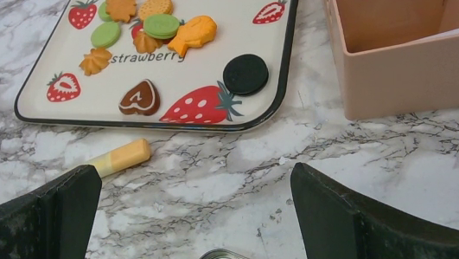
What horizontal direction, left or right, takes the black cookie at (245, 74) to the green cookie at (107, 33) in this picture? left
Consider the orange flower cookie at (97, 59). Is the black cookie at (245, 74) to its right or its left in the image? right
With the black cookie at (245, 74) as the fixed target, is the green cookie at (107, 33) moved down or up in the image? down
